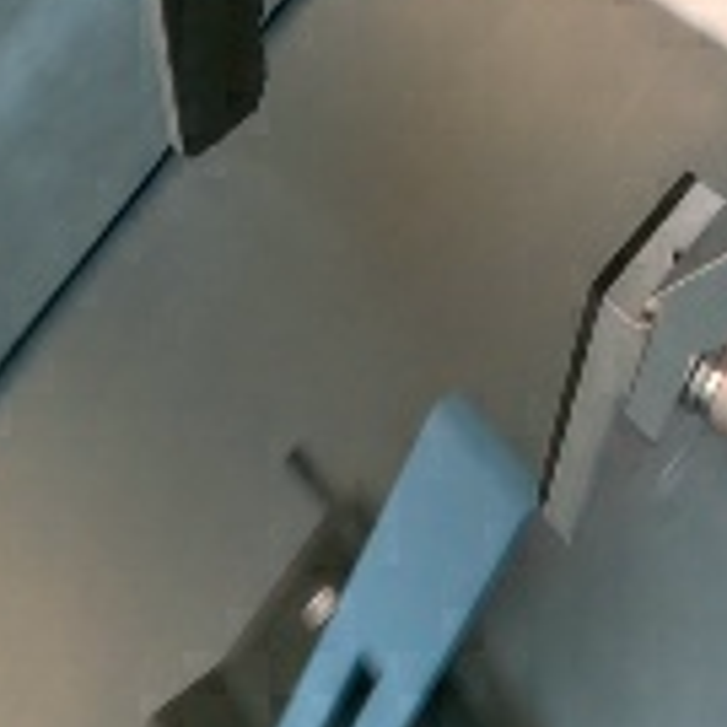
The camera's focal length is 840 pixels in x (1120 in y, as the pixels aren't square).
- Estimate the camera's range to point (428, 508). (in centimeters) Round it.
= 27
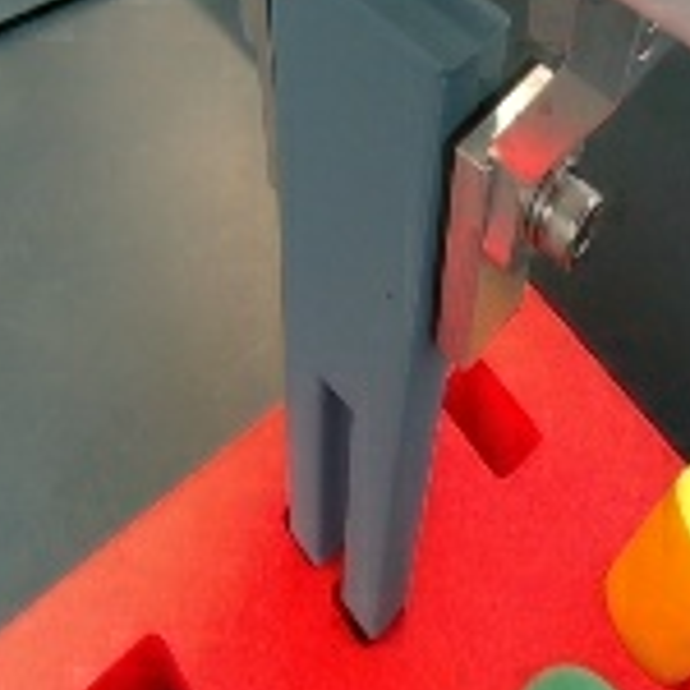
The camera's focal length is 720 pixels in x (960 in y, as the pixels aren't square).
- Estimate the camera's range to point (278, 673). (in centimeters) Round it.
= 21
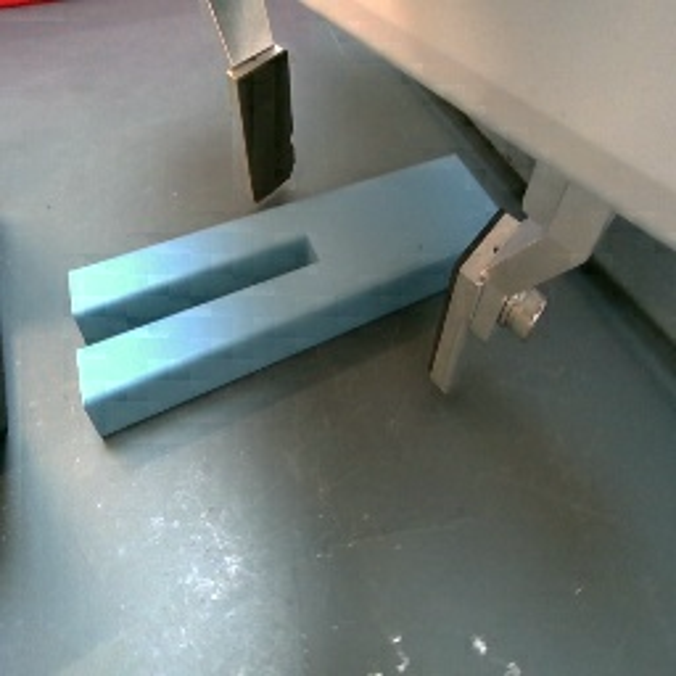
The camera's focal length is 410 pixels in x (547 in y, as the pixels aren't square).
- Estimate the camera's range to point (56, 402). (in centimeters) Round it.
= 12
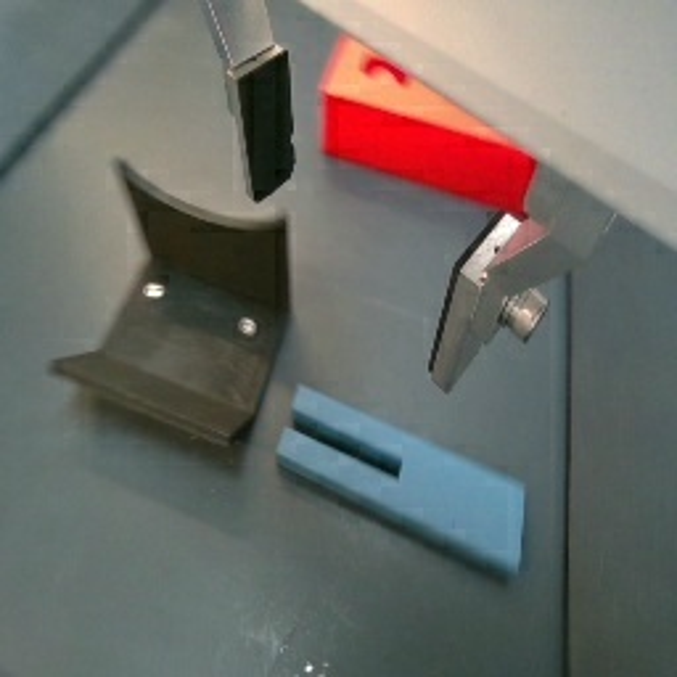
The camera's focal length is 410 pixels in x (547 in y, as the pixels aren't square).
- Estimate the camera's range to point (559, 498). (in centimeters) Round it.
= 26
